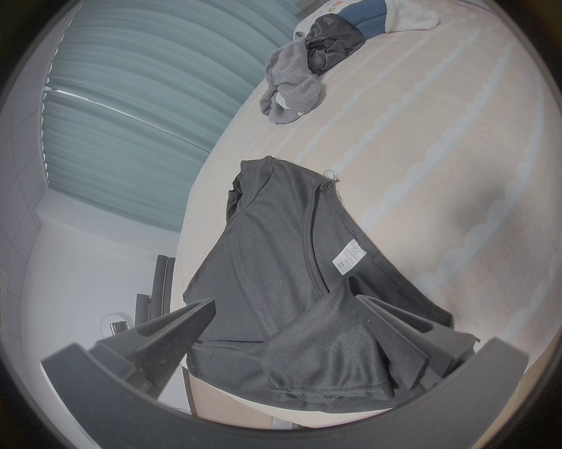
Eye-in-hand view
The z-distance from the camera to the spot at pixel column 256, row 343 is eighteen centimetres.
Relative to the camera, the spot at pixel column 317, row 214 sits at a depth of eighteen centimetres.
Checking the spot at pixel column 184, row 110 against the spot at pixel column 197, row 209, the one with less depth is the spot at pixel column 197, row 209.
Of the spot at pixel column 226, row 129 and the spot at pixel column 335, row 212, the one nearer the lens is the spot at pixel column 335, row 212.
